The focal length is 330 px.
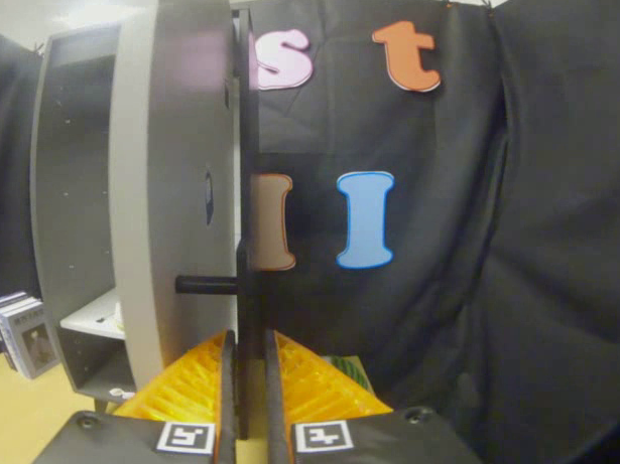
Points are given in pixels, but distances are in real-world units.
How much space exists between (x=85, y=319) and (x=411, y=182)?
89.0 cm

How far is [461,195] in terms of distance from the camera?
88.3 cm

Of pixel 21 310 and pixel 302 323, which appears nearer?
pixel 21 310

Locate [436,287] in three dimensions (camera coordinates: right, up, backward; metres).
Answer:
(0.399, -0.203, -0.976)

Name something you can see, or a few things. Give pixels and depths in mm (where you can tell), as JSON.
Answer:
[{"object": "grey shoe cabinet", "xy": [73, 190], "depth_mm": 496}, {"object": "cabinet door", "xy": [170, 160]}, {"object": "white shelf", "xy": [95, 316], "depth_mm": 500}, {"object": "door handle", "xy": [212, 286]}]

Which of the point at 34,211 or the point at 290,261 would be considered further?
the point at 290,261

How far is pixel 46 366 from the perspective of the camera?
2.182 feet

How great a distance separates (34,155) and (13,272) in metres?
0.81

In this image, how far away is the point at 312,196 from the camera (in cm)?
94.0

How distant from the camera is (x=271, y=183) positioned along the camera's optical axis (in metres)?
0.93

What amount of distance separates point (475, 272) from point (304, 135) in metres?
0.72

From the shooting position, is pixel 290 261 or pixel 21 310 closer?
pixel 21 310

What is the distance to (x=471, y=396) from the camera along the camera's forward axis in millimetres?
920

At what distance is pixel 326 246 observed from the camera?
3.172ft

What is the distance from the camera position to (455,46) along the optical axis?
0.80 m

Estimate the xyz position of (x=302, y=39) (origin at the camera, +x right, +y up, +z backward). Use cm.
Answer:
(0.3, 67.0, -85.2)

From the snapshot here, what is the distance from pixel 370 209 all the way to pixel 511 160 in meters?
0.47

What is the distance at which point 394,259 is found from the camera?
962 millimetres
